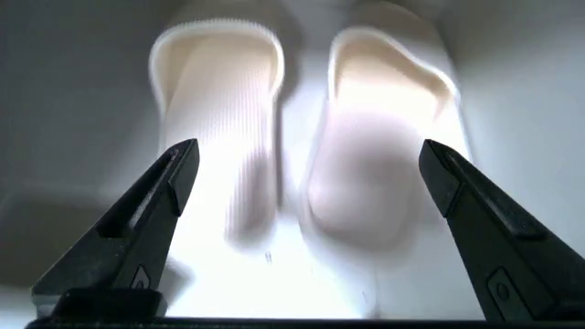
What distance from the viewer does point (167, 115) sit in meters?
0.18

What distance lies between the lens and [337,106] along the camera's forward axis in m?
0.20

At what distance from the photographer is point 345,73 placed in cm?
20.6

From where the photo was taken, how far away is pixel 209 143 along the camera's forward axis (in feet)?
0.58

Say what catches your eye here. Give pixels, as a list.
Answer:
- white slippers (366,137)

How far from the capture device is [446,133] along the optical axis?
0.21 metres

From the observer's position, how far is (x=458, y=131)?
0.704 feet
